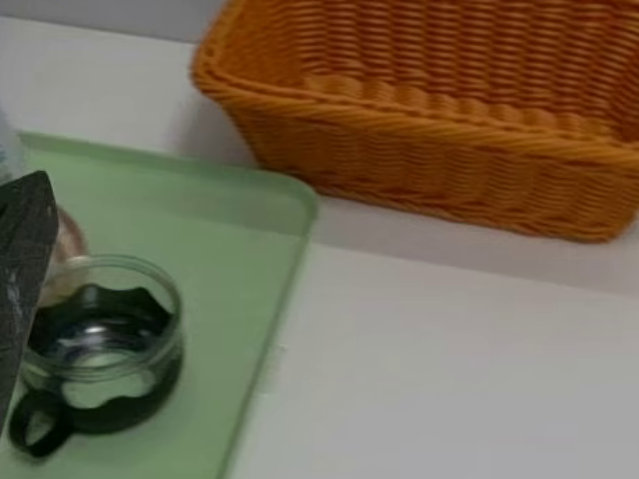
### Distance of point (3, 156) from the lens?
504 mm

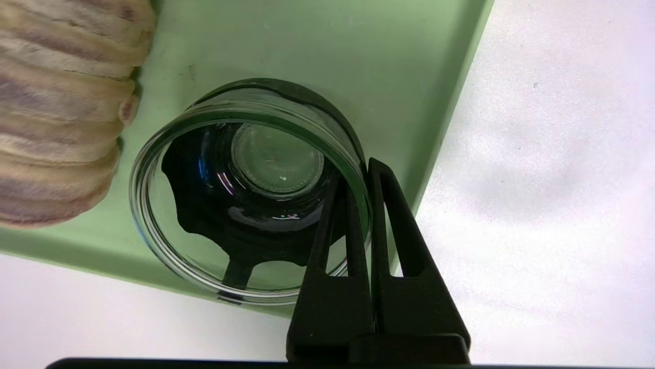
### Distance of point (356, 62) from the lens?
135 mm

